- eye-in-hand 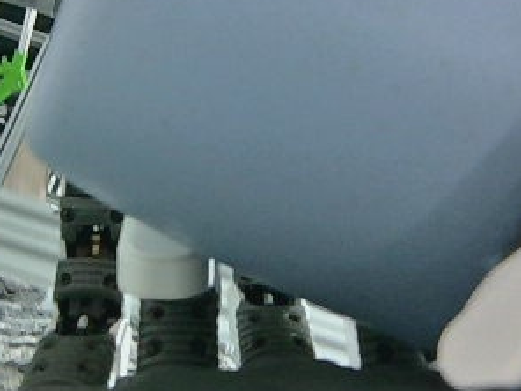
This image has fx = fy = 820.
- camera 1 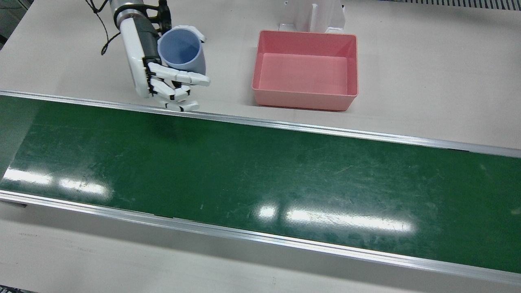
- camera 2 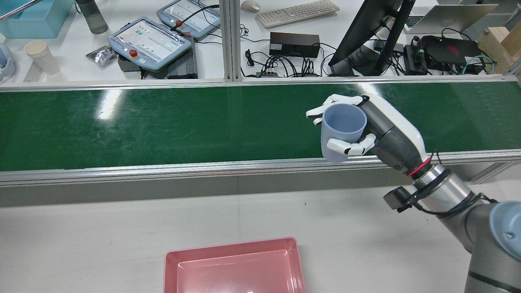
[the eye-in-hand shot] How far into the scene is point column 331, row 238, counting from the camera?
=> 10.4 cm
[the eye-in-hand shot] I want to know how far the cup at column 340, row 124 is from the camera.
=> 9.7 cm
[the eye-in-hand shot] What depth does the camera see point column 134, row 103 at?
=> 10.3 cm
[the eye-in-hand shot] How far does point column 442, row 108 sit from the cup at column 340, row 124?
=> 1.2 cm
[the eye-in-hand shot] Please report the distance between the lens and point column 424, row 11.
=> 9.6 cm
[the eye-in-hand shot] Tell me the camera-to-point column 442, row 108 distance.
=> 9.6 cm
